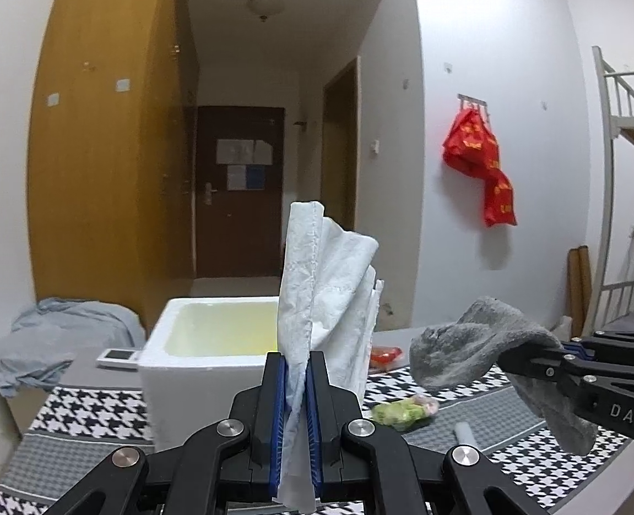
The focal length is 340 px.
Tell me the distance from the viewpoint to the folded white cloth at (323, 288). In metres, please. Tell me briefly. About 0.141 meters from the camera.
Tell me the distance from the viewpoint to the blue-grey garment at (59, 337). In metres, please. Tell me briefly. It's roughly 0.995 meters from the lens.
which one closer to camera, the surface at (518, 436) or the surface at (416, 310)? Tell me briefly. The closer one is the surface at (518, 436).
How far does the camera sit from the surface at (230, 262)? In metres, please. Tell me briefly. Somewhere near 3.990 meters.
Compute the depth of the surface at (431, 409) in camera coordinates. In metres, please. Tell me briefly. Estimated at 0.404 meters.
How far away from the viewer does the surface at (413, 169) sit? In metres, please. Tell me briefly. Roughly 1.601 meters from the viewpoint.
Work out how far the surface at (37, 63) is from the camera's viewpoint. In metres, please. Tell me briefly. Depth: 0.989 meters.
